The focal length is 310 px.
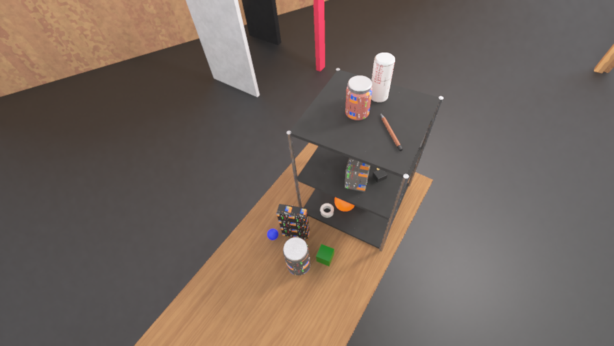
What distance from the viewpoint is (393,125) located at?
0.85 m

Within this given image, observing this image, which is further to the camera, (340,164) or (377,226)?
(377,226)

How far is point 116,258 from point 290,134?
1.74 meters

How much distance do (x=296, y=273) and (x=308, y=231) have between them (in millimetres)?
163

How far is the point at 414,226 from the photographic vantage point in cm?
198.0

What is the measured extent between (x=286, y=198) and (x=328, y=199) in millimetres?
173

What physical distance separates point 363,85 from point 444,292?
144.0cm

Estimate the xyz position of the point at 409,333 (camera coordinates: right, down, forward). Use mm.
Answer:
(539, 846, 1624)

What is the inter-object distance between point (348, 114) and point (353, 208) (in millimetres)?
467

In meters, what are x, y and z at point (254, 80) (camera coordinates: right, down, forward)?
(-0.457, -0.804, 2.690)

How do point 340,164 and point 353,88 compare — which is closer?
point 353,88

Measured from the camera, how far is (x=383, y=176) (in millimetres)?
1002

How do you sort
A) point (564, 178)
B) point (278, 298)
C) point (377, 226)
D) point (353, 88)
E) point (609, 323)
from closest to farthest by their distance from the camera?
point (353, 88) → point (278, 298) → point (377, 226) → point (609, 323) → point (564, 178)

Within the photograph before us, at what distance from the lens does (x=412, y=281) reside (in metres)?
1.78

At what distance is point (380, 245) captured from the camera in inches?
43.01

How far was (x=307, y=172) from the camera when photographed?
1057 millimetres

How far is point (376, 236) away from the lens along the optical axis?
1.14 metres

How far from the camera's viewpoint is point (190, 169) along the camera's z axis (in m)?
2.37

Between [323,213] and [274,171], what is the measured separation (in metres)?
1.17

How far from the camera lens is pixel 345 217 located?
1.20 meters

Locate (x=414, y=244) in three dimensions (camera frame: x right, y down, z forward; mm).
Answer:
(665, 440, 1912)

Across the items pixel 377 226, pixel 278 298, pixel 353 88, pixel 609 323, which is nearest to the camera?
pixel 353 88
